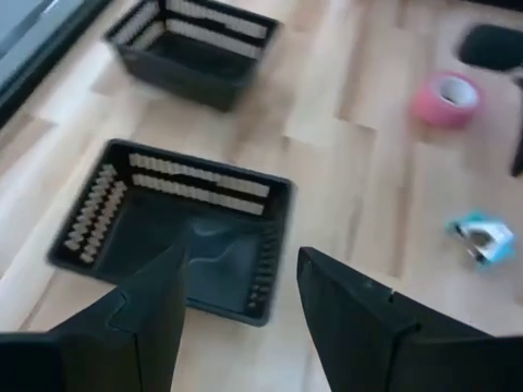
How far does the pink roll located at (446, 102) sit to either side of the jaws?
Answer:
Right 22.7 cm
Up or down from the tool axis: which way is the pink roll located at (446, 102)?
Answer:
Up
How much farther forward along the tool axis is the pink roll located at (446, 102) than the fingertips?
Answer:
Roughly 27.0 cm
